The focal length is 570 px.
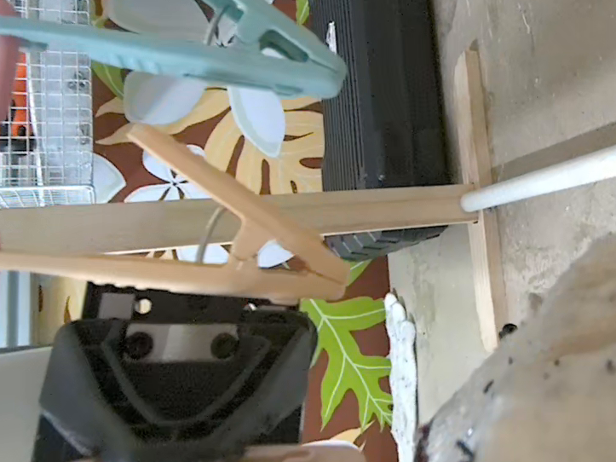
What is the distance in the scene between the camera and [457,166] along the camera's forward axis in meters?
0.486

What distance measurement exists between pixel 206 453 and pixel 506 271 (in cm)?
32.6

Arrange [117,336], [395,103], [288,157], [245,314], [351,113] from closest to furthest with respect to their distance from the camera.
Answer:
[117,336], [245,314], [395,103], [351,113], [288,157]

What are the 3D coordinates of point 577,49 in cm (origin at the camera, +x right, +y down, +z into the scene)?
(15.0, -9.6, 29.1)

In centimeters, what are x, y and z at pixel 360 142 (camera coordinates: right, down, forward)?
(5.1, -7.6, 53.3)

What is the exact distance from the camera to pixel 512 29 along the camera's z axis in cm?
36.6

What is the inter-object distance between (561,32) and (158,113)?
1.939 ft

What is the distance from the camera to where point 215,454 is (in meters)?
0.126

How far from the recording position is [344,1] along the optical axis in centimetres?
55.3

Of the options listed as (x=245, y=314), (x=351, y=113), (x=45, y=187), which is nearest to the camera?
(x=245, y=314)

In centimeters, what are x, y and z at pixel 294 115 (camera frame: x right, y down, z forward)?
(-1.2, -14.9, 81.5)

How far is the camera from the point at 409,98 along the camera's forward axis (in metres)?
0.503

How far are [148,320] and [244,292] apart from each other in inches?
1.07

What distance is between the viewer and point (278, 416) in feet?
0.497

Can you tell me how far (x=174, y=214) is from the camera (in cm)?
39.1

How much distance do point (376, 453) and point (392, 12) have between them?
544mm

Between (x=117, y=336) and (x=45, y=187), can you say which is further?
(x=45, y=187)

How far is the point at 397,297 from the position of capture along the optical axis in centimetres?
72.5

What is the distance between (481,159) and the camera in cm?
41.8

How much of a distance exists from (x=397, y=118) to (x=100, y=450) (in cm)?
40.8

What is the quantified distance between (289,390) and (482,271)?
0.968 feet

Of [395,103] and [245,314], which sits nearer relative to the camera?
[245,314]
